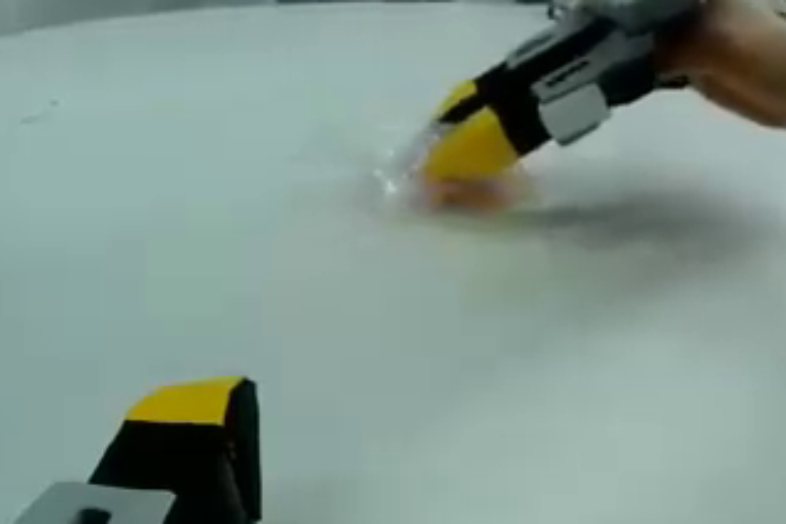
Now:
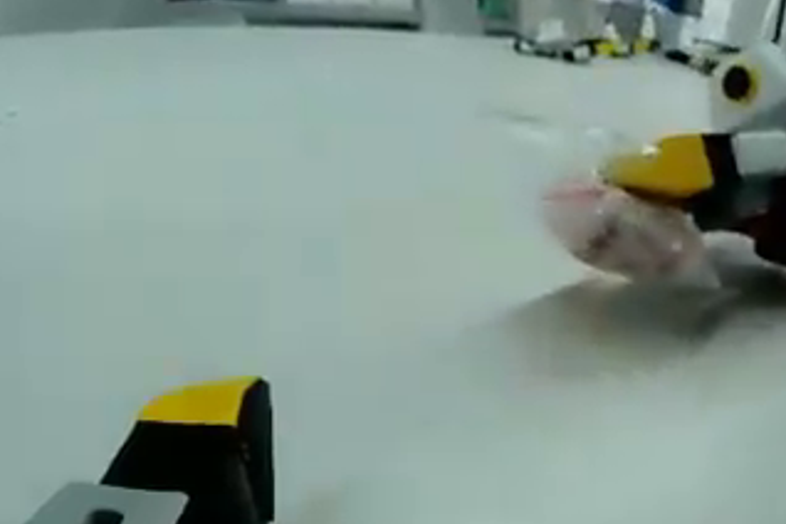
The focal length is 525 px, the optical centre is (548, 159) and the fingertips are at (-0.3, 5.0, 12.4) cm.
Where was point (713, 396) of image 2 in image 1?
[721, 381]
